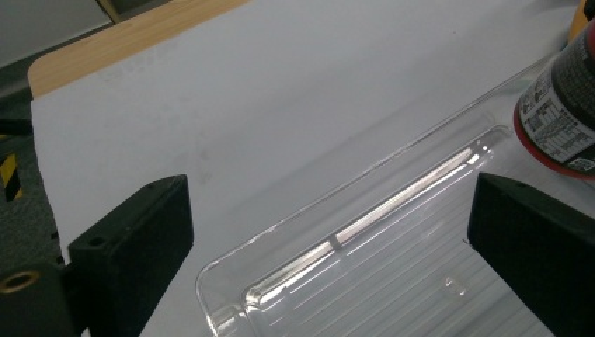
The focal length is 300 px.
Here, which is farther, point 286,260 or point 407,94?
point 407,94

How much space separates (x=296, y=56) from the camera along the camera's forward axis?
1.013 ft

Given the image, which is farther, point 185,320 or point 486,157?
point 486,157

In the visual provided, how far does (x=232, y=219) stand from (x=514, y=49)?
0.31 meters

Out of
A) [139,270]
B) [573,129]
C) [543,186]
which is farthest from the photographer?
[543,186]

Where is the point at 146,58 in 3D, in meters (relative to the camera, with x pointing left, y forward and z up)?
(0.160, 0.323, 0.117)

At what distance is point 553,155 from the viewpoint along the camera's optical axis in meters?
0.16

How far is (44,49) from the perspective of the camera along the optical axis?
3.754 feet

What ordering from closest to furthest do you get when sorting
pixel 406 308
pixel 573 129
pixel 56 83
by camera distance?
pixel 573 129, pixel 406 308, pixel 56 83

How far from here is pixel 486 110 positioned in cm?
26.2

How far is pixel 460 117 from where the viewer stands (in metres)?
0.26

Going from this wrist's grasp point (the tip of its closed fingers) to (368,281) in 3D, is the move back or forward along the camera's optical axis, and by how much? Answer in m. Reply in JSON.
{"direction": "forward", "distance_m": 0.093}

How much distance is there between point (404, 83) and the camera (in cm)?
28.2

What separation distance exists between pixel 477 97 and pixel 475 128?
0.114 ft

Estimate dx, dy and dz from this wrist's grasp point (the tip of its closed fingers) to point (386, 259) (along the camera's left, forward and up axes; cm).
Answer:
(-5.2, 9.9, -5.7)

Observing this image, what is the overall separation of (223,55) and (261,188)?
0.525 feet

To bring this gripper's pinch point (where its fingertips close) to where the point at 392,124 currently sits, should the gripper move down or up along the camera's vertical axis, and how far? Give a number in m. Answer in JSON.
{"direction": "up", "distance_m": 0.044}

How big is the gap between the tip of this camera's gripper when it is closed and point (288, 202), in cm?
12.7

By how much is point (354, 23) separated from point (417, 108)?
126 millimetres

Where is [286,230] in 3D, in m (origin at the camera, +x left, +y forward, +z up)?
(0.007, 0.227, -0.047)

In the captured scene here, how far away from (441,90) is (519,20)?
0.429 feet

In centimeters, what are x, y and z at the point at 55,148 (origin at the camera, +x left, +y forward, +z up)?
(22.2, 27.8, 1.8)

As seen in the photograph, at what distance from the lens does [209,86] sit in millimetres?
299

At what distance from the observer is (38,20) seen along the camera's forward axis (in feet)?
3.52

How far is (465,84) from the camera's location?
277 millimetres

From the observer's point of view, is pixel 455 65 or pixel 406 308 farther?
pixel 455 65

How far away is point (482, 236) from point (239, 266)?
16.7 cm
